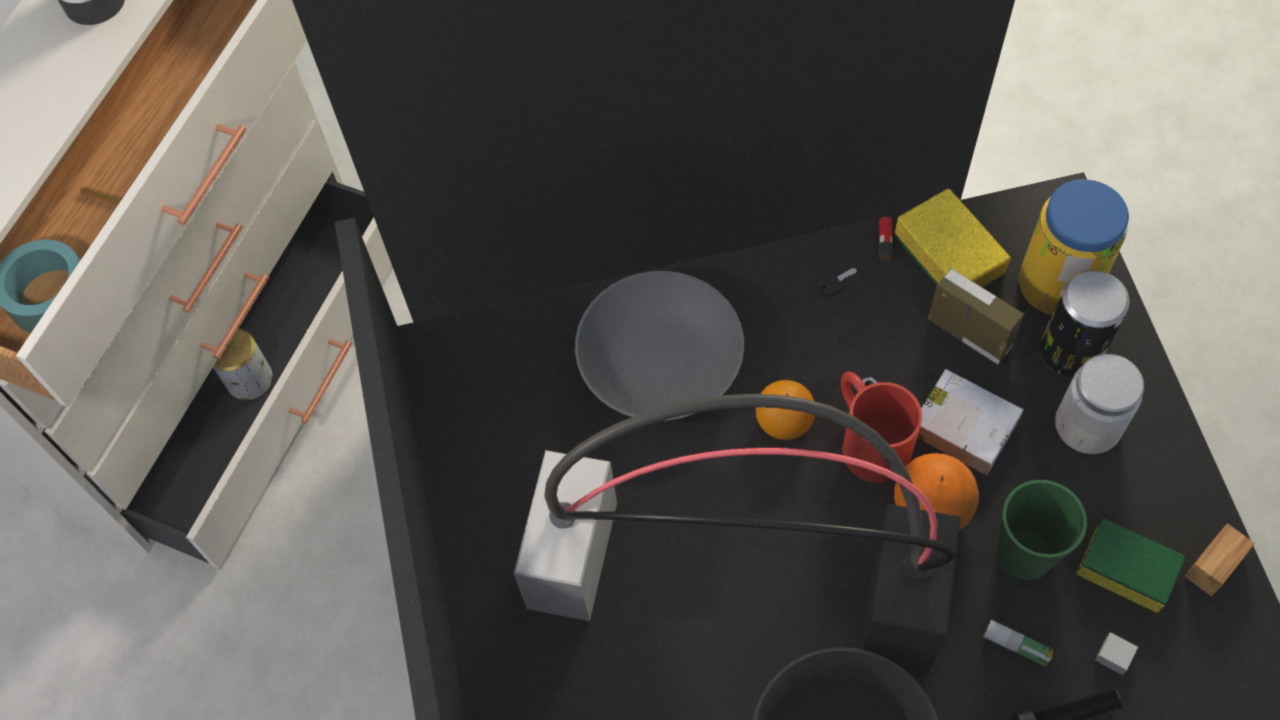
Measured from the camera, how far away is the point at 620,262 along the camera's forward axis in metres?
2.130

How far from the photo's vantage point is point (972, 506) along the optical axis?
1.447 m

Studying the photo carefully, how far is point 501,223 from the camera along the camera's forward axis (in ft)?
6.468

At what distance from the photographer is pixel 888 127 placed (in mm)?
1985

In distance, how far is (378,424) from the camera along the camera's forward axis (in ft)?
4.432

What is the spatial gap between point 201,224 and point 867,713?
3.790 feet

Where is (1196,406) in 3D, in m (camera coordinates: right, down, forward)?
(0.855, 0.071, 2.257)

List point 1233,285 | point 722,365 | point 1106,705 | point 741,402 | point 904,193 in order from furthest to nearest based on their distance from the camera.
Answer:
1. point 1233,285
2. point 904,193
3. point 722,365
4. point 1106,705
5. point 741,402

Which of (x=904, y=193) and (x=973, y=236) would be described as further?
(x=904, y=193)

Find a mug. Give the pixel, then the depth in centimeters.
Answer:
[884, 417], 153.8 centimeters

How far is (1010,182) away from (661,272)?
106.0 centimetres

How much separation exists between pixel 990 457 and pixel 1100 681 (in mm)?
242

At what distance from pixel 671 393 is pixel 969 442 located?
0.315 metres

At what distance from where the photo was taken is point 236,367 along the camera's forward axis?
2223 millimetres

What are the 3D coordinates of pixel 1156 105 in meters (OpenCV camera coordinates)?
(0.884, -0.436, 2.517)

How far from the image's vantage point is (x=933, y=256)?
160.0 centimetres

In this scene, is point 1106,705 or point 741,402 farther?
point 1106,705

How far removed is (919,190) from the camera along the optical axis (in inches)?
84.52
